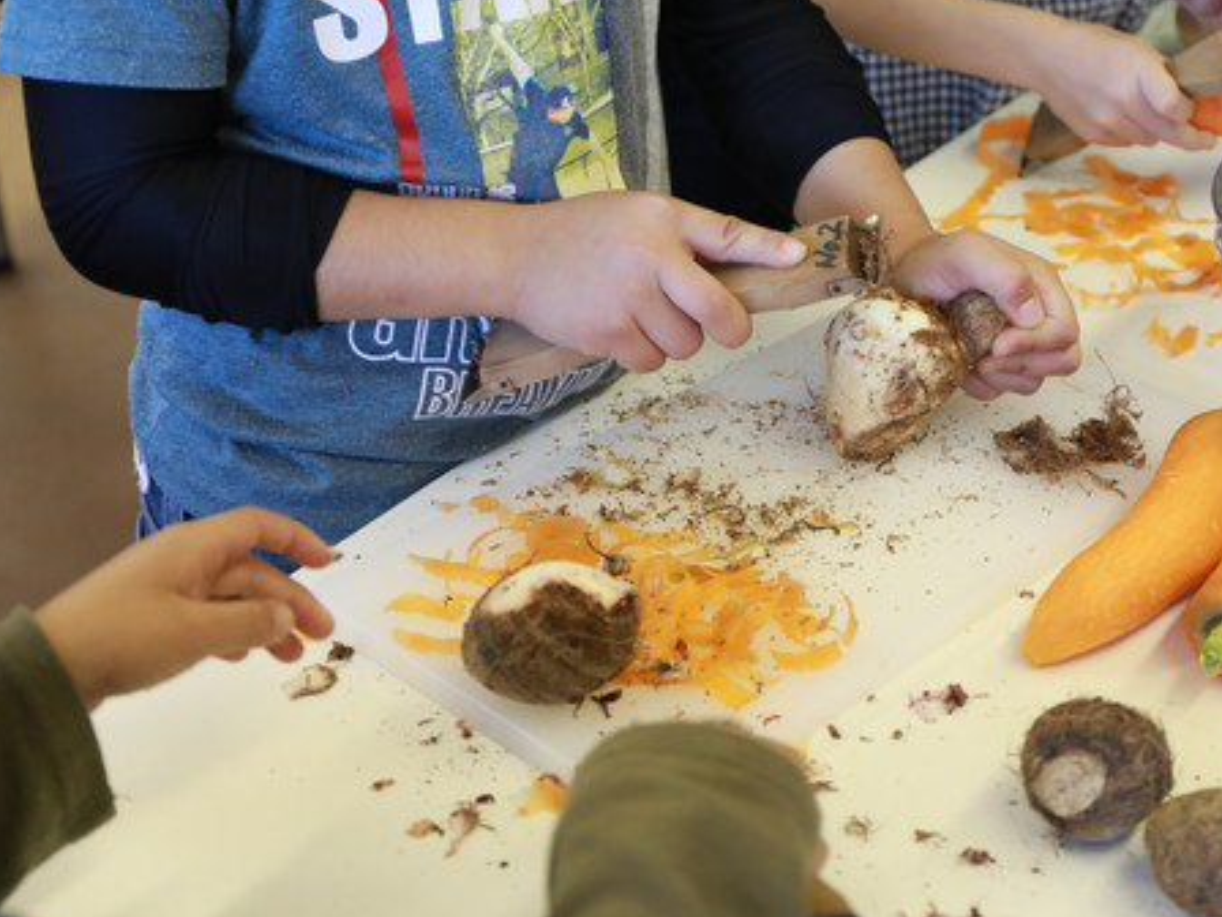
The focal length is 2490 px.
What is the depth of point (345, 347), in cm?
124.6
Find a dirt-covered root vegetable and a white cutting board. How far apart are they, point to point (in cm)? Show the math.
Dirt-covered root vegetable: at (552, 631), depth ≈ 102.6 cm
White cutting board: at (762, 451), depth ≈ 121.9 cm
Offset in the image plane ≈ 10.8 cm
Depth offset = 121.9 - 102.6 = 19.3 cm
Straight-line distance = √(offset in the image plane² + depth offset²) = √(10.8² + 19.3²) = 22.1 cm
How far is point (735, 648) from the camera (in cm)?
108.3
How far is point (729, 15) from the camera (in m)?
1.376
